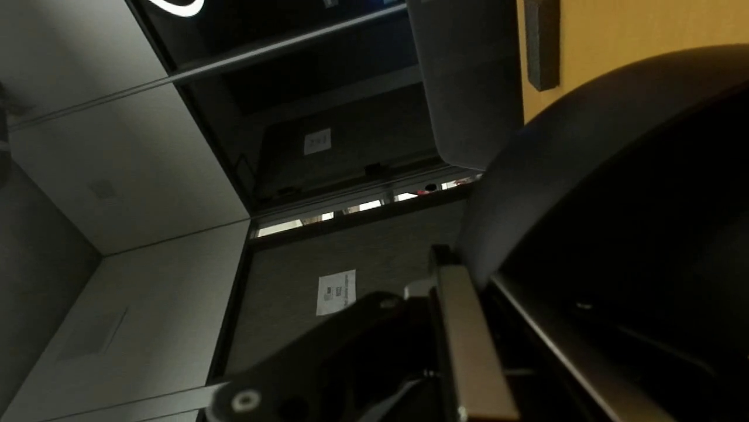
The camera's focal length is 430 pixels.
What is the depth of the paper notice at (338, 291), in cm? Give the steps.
Actual span ≈ 22.0 cm
Opposite edges: (318, 297), (355, 288)
Span in the image = √((355 − 318)² + (297 − 288)²) = 38 px
Distance from the camera = focal length × actual span ÷ span in the image = 430 × 22.0 ÷ 38 = 248.9 cm
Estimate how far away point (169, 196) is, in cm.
286.3
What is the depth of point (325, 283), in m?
2.48
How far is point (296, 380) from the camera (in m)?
0.09
